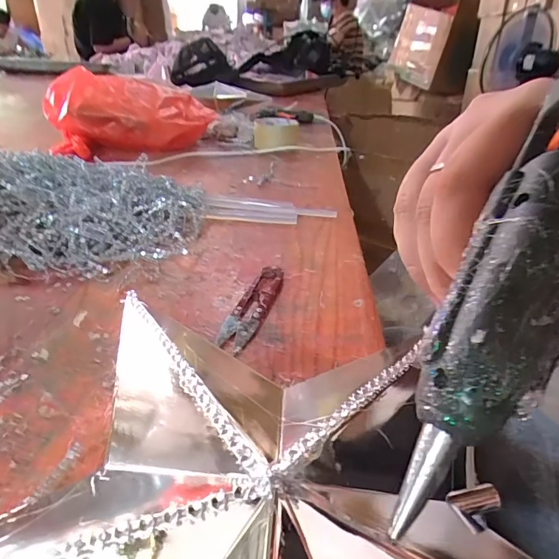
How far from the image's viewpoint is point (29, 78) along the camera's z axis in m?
1.387

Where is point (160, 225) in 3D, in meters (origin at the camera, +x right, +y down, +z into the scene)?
(-0.124, -0.056, 0.448)

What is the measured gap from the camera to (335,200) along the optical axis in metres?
0.556

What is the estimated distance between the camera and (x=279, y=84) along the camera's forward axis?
113.7 centimetres

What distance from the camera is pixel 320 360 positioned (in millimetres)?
298

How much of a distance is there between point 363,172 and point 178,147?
1.593ft

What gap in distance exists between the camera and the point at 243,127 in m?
0.807

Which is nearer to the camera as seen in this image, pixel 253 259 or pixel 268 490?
pixel 268 490

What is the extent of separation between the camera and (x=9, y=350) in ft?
0.965

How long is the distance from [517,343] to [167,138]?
0.705 m

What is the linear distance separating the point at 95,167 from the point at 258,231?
0.689ft

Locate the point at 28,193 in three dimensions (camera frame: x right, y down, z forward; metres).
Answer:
(-0.254, -0.087, 0.435)

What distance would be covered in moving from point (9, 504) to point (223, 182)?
0.541 metres

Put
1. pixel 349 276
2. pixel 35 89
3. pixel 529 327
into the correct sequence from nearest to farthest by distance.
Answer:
pixel 529 327
pixel 349 276
pixel 35 89

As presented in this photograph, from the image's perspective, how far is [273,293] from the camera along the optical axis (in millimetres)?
360

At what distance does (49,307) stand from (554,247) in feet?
1.139

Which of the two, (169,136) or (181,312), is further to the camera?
(169,136)

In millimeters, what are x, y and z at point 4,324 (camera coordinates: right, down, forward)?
(-206, 33, 321)

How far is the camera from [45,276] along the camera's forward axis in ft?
1.222

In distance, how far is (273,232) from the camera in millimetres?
472

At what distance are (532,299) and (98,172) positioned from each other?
1.621 ft

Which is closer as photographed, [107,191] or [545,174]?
[545,174]

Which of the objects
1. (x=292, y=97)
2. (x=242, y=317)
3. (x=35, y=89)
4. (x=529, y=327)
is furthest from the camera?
(x=35, y=89)
